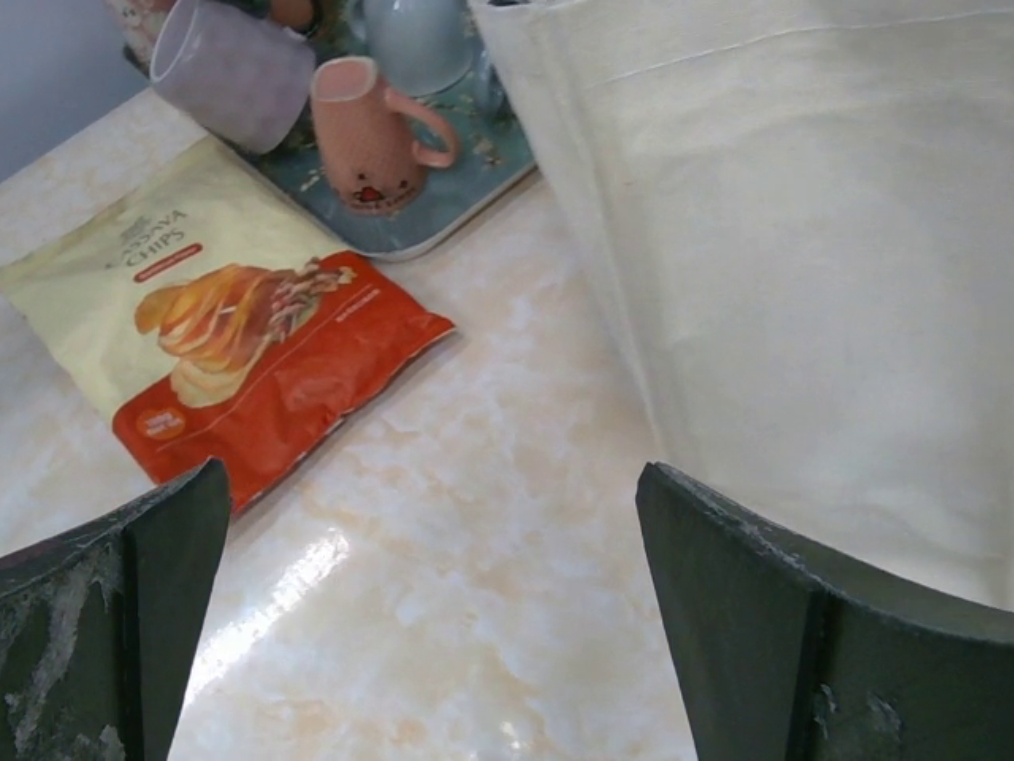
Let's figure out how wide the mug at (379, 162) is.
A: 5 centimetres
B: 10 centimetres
B
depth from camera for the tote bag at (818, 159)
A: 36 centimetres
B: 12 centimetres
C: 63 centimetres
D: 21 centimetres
D
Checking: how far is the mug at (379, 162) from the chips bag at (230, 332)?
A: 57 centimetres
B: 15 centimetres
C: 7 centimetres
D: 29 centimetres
B
